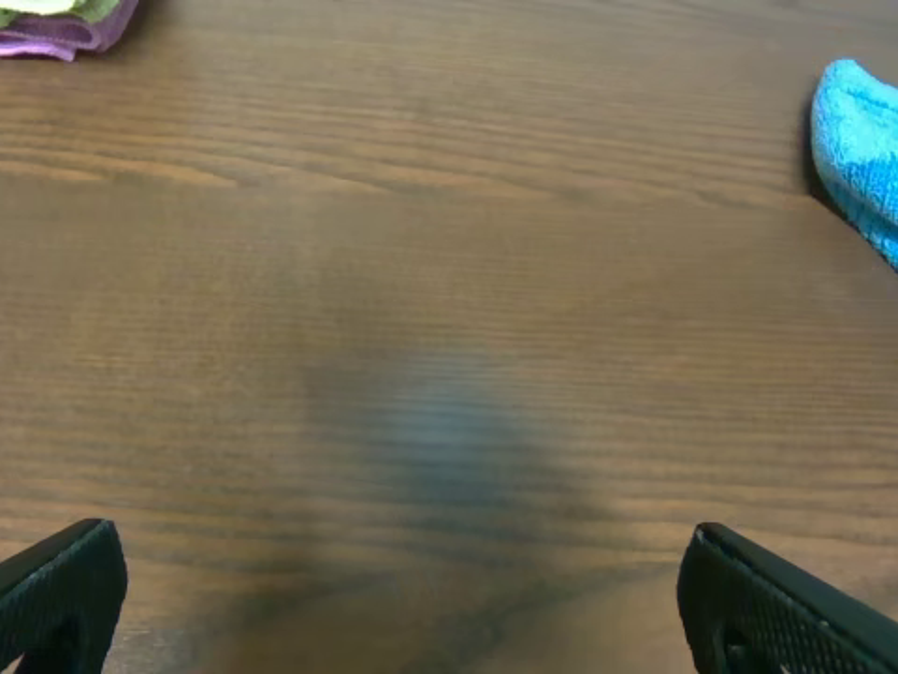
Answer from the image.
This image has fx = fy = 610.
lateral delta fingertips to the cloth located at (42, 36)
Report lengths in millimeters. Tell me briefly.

Should be 191mm left.

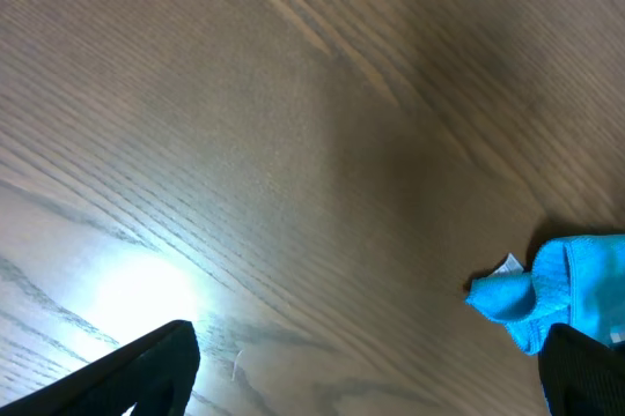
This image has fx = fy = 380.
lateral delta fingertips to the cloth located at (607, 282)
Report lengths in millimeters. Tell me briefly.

Should be 214mm right.

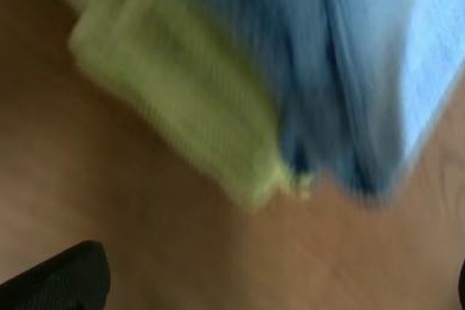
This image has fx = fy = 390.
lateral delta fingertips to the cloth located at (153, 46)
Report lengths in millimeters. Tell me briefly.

Should be 45mm left.

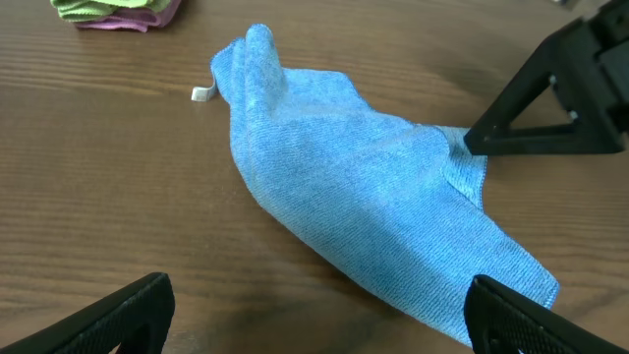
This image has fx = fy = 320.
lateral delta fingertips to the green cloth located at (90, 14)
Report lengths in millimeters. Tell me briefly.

Should be 224mm left.

